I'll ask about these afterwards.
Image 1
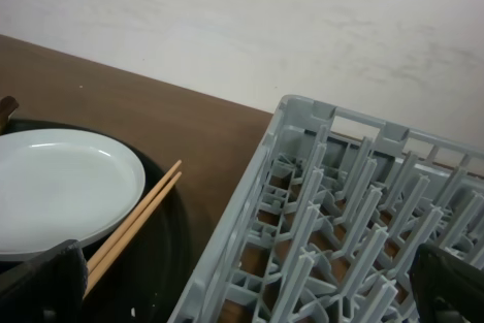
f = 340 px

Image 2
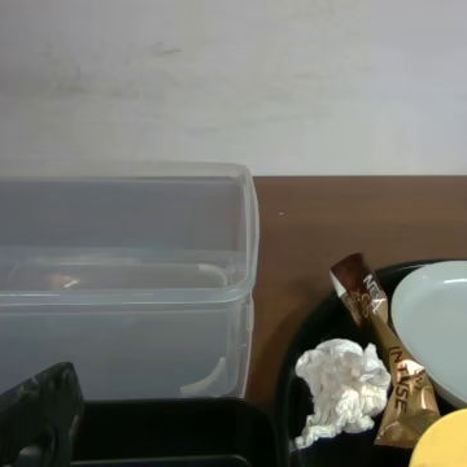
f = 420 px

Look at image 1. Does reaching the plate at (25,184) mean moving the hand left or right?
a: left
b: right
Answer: a: left
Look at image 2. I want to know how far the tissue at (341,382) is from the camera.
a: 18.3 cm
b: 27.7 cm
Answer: b: 27.7 cm
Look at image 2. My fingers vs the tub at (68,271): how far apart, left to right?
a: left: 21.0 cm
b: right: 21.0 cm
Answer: a: left: 21.0 cm
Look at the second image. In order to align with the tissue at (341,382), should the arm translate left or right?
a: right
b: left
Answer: a: right
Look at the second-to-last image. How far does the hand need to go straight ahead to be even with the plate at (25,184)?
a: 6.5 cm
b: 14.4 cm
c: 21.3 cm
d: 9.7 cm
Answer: c: 21.3 cm
